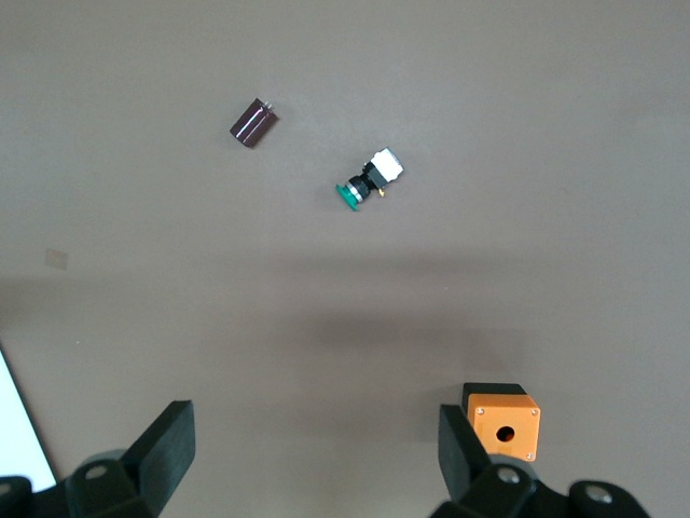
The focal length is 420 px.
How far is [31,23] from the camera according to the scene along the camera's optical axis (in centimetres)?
49.4

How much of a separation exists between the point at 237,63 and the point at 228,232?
20.4 cm

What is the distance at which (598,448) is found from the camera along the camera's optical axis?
22.23 inches

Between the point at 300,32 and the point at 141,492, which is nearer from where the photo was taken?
the point at 141,492

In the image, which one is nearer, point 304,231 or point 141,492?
point 141,492

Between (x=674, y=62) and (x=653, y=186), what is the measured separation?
5.53 inches

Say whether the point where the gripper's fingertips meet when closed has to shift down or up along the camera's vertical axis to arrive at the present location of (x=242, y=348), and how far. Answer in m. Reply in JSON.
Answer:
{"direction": "down", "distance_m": 0.057}

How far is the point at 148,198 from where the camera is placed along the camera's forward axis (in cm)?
52.6

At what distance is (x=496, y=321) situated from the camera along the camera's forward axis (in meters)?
0.539

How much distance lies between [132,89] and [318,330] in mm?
378

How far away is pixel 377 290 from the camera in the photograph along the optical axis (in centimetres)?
53.7

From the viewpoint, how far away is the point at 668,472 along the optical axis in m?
0.567

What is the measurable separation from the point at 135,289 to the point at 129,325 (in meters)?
0.051

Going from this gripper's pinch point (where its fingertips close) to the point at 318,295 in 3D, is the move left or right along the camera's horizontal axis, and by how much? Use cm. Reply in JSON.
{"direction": "left", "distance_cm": 2.7}

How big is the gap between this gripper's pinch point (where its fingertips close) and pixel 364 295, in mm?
377

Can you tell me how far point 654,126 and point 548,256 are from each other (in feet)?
0.633

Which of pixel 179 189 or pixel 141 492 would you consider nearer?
pixel 141 492

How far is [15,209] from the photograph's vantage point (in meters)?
0.534

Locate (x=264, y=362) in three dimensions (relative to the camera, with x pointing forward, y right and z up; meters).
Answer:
(0.559, -0.111, -0.136)

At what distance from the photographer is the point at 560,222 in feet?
1.685

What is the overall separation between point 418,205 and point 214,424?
16.07 inches

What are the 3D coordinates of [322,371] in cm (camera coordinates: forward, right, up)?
(55.9, -3.3, -14.9)

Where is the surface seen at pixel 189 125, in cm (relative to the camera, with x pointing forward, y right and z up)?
(50.8, -19.4, 16.5)

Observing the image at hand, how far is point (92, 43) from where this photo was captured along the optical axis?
495 millimetres

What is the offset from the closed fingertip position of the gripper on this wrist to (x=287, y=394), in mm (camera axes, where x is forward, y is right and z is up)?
(403, -71, -122)
